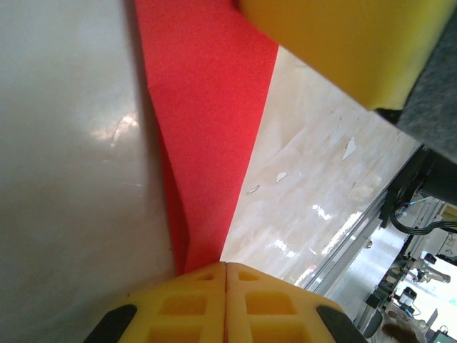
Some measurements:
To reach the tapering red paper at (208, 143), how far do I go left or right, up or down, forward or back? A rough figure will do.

0 cm to the left, 5 cm up, 0 cm back

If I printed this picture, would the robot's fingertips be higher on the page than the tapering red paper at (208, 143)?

no

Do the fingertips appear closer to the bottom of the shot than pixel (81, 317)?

no

